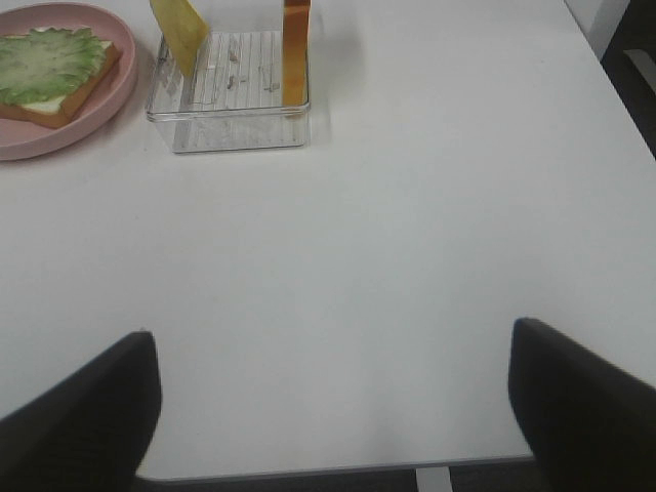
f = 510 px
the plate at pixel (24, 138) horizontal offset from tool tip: Left 10.1 inches.
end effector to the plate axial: 13.9 inches.
